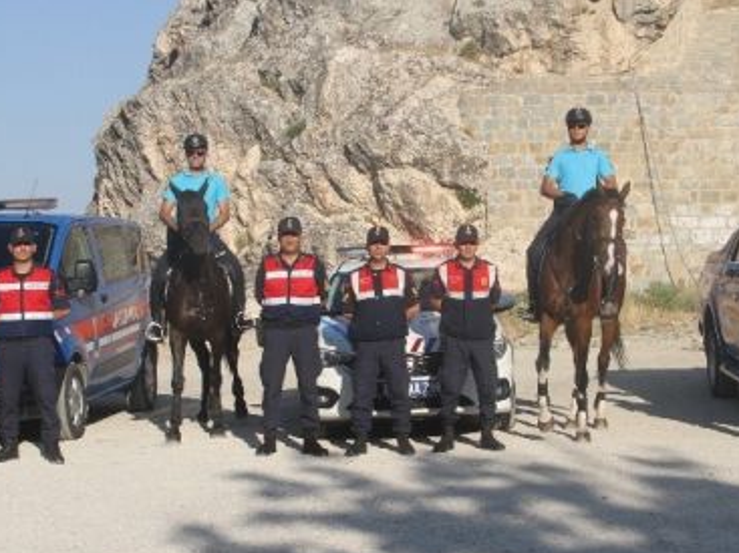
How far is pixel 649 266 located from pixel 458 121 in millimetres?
5024

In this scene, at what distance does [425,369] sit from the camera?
39.0ft

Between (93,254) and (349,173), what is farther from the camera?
(349,173)

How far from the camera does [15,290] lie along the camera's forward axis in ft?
36.2

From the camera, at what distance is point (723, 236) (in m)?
29.0

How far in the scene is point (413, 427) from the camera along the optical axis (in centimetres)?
1281

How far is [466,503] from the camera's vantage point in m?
8.65

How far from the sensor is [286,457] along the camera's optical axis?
36.0ft

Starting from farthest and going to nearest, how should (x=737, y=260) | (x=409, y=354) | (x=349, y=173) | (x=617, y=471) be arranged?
1. (x=349, y=173)
2. (x=737, y=260)
3. (x=409, y=354)
4. (x=617, y=471)

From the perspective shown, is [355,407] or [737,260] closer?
[355,407]

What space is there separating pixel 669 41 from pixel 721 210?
480 cm

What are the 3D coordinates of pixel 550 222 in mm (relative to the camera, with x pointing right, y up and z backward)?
(1595, 479, -12166)

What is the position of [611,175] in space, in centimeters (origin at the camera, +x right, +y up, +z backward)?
(203, 85, -1159)

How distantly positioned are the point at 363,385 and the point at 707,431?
3239 mm

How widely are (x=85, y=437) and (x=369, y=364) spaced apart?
318 centimetres

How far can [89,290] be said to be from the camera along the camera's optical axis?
12631 mm

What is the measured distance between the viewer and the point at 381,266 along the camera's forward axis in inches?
434

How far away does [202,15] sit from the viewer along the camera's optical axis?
116 ft

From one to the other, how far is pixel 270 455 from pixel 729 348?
521 cm

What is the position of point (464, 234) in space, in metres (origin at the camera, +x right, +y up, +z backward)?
(0.75, 0.34, -10.99)

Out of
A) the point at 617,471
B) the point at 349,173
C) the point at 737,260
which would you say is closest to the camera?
the point at 617,471

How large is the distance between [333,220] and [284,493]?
64.7ft

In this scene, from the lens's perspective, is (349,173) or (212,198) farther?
(349,173)
